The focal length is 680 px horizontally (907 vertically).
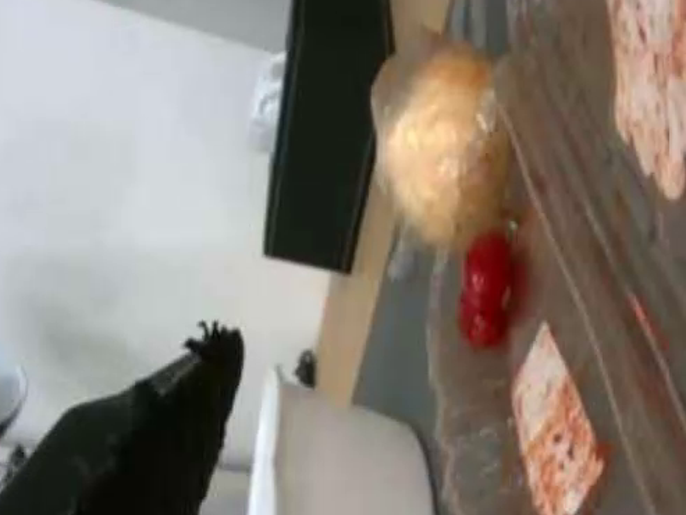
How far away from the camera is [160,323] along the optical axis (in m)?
0.980

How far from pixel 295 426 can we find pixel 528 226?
14.3 cm

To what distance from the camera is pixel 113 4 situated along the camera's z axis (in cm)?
78.3

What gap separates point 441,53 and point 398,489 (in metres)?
0.168

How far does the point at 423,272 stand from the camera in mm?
460

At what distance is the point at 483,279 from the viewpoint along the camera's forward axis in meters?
0.285

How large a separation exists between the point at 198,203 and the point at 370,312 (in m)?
0.342

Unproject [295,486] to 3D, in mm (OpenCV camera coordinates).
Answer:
(-22, 82, 332)

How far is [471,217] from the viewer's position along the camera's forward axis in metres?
0.334

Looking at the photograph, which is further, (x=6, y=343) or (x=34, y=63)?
(x=6, y=343)

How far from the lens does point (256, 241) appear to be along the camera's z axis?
0.918m

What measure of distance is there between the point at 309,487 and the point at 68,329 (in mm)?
730

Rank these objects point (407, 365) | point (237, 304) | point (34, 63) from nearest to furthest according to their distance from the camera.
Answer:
point (407, 365) → point (34, 63) → point (237, 304)

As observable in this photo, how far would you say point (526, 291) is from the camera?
0.276m

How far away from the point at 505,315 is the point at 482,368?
0.066 feet

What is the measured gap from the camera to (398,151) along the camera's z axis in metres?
0.344

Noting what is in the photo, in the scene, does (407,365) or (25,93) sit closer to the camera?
(407,365)

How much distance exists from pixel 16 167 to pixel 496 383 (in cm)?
73.4

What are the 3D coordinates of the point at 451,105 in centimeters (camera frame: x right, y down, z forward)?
(5.2, -5.4, 32.7)

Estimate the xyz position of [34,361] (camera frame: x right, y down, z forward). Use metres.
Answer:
(-0.408, 0.108, 1.007)

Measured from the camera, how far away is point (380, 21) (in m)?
0.701

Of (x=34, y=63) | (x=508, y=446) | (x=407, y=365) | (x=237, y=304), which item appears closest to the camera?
(x=508, y=446)
